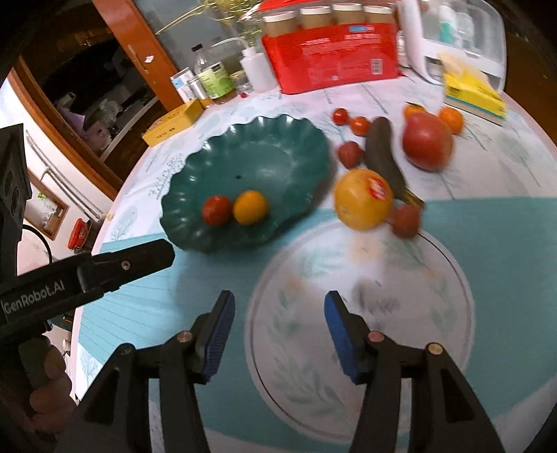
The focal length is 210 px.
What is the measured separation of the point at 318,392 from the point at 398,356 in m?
0.104

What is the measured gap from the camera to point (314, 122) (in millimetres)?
298

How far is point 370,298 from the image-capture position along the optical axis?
0.514ft

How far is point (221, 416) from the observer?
0.138 m

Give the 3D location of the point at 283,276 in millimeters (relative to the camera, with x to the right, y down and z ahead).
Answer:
(3, 33, 191)

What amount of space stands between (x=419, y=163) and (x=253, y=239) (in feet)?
0.628

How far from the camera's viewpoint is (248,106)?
1.360 ft

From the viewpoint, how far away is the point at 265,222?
0.215m

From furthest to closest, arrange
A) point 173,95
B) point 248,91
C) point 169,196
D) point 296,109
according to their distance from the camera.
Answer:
point 173,95
point 248,91
point 296,109
point 169,196

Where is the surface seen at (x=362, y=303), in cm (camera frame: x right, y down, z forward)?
(6.7, 5.1, 15.7)

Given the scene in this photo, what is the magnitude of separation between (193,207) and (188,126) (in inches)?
13.77

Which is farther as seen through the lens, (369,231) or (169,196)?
(169,196)

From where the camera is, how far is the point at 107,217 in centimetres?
41.0

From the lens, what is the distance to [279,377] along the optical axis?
0.147 meters

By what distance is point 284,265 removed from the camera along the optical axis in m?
0.196

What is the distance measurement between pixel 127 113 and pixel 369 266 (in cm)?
180.0

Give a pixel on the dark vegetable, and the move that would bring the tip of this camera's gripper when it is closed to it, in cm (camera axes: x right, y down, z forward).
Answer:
[381, 152], offset (10.6, -12.8, 6.1)

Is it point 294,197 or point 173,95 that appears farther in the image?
point 173,95
